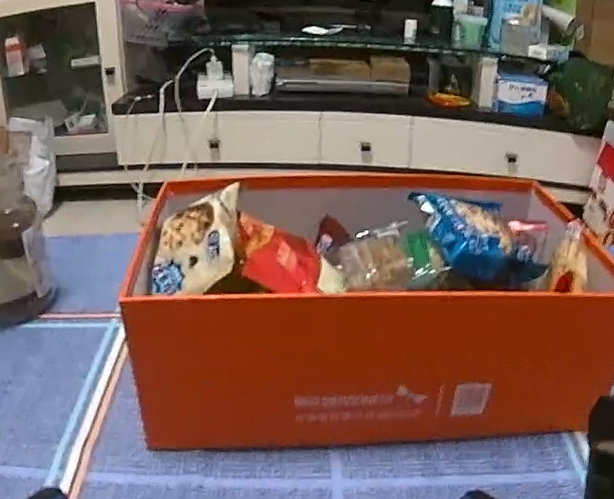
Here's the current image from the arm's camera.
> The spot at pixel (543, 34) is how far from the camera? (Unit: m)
I'd say 1.514 metres.
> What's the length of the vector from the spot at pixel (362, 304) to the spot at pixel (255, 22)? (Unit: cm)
152.2 centimetres
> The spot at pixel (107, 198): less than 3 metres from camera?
yep
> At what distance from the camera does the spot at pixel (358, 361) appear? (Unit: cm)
It's about 28.6 centimetres away.
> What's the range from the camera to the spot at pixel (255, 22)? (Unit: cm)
The camera is 161.9 centimetres from the spot at pixel (255, 22).
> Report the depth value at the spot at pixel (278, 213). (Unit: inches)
I'd estimate 16.5 inches.
